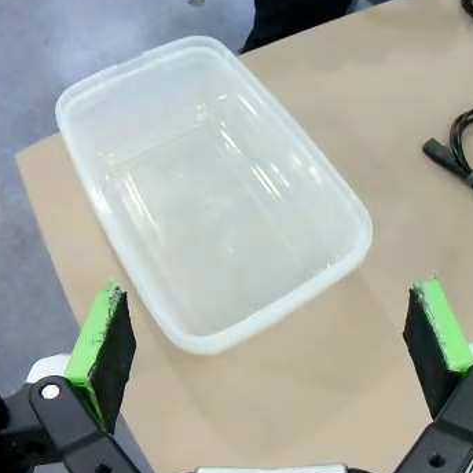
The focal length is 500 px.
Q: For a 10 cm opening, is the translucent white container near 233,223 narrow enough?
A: no
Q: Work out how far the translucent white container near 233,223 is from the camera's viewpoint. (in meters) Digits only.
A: 0.562
